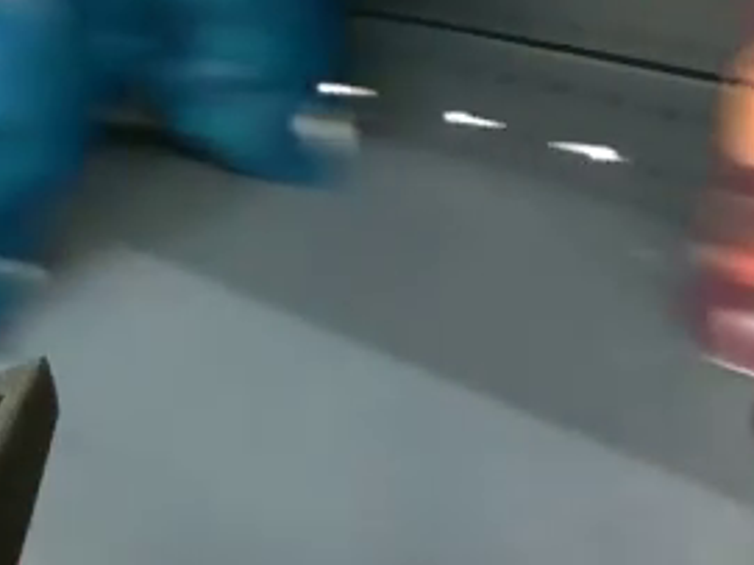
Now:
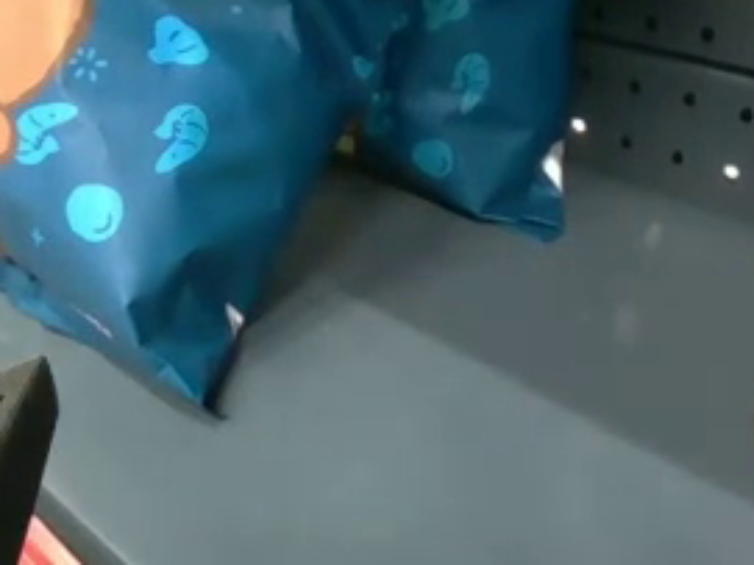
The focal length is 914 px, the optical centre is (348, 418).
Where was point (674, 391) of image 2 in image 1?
[425, 310]
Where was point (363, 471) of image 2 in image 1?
[139, 393]
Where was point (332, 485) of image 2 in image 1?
[110, 406]
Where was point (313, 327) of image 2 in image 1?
[104, 278]
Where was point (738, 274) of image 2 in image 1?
[496, 213]
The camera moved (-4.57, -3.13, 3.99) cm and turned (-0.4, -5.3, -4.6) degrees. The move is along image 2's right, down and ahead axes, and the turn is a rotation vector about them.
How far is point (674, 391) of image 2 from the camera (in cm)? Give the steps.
Match in image 1: (425, 310)
Lens distortion: small
Without the rotation = (425, 310) rotated by (0.4, 5.3, 4.6) degrees = (520, 312)
Parallax in x = 520 − 674 = -154 px
Pixels from centre = 520 − 348 = 172 px
Depth = (focal length × move right − pixels from centre × move ahead) ÷ parallax = (914 × (-4.57) − 172 × 3.99) ÷ (-154) = (-4176.98 − 686.28) ÷ (-154) = -4863.26 ÷ (-154) = 31.6 cm
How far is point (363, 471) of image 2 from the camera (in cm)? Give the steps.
Match in image 1: (139, 393)
Lens distortion: small
Without the rotation = (139, 393) rotated by (0.4, 5.3, 4.6) degrees = (229, 374)
Parallax in x = 229 − 363 = -134 px
Pixels from centre = 229 − 348 = -119 px
Depth = (focal length × move right − pixels from centre × move ahead) ÷ parallax = (914 × (-4.57) − (-119) × 3.99) ÷ (-134) = (-4176.98 − (-474.81)) ÷ (-134) = -3702.17 ÷ (-134) = 27.6 cm
